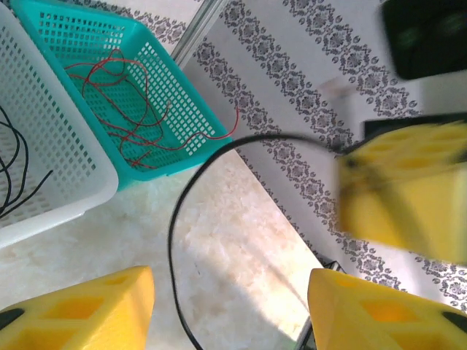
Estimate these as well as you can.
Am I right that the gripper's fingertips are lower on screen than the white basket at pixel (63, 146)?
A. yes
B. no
A
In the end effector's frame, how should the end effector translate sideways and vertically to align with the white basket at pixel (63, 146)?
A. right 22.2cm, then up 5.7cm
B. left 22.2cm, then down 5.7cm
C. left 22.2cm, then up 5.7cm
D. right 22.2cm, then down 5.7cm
B
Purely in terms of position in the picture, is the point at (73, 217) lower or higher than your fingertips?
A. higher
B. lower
A
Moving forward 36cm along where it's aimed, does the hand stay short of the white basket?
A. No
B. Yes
A
